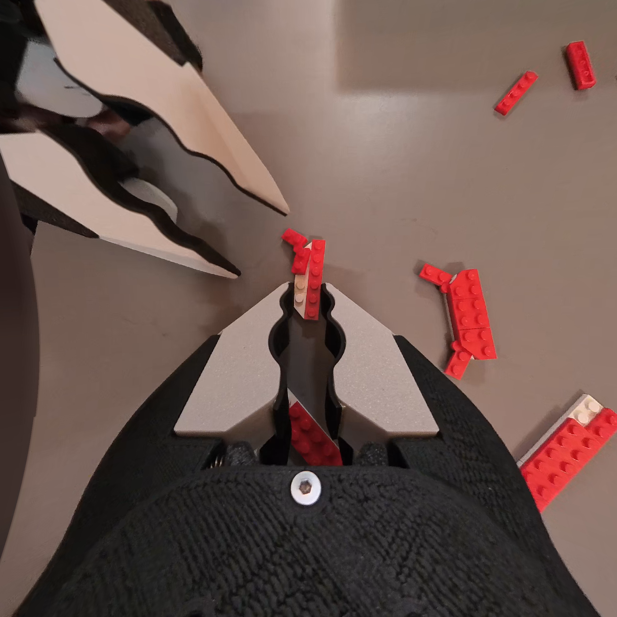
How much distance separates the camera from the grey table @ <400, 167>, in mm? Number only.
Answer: 166
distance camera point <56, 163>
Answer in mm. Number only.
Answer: 101
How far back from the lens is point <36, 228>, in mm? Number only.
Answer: 186
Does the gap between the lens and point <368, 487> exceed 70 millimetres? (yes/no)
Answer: No
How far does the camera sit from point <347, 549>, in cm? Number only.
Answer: 4.3
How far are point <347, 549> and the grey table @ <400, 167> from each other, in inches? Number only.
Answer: 7.3
